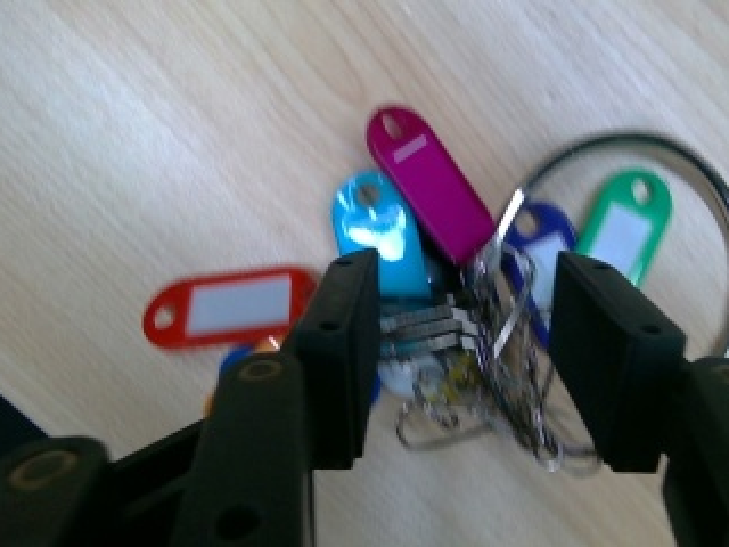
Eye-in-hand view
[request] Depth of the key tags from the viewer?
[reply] 5.0 inches
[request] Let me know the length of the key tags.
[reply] 1.7 inches
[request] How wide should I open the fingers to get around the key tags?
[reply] 0.6 inches
